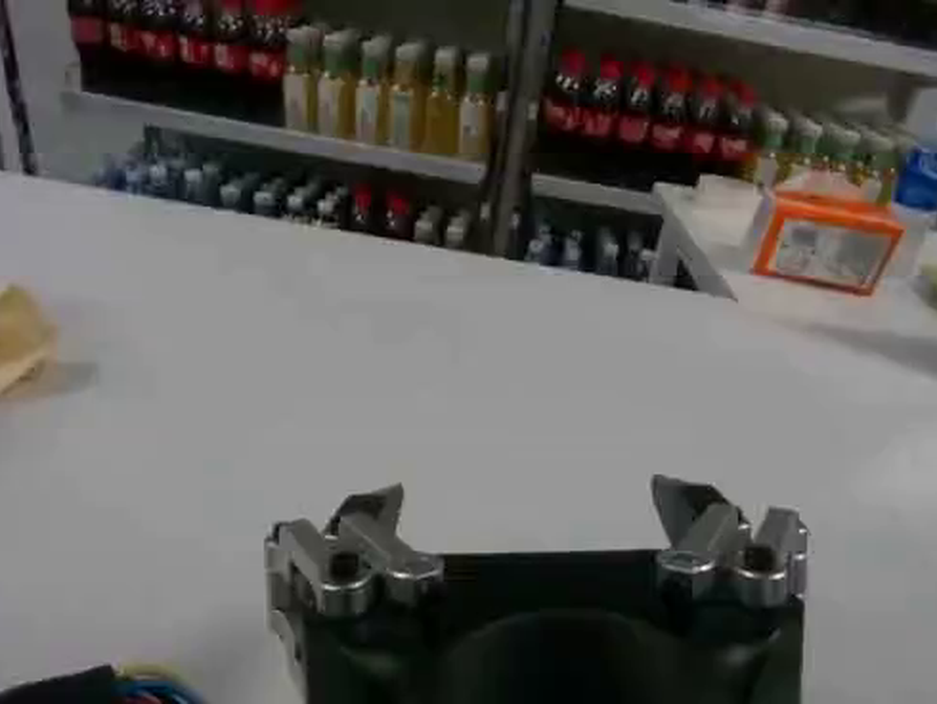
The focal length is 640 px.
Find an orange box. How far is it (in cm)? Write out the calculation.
Location: (828, 238)
Edges: (752, 225), (892, 254)
Span in the image = √((892 − 752)² + (254 − 225)²) = 143 px
Real span ≈ 15.9 cm
Depth = focal length × real span / span in the image = 640 × 15.9 / 143 = 71.2 cm
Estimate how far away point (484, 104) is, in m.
1.286
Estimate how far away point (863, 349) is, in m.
0.597
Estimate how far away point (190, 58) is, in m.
1.263
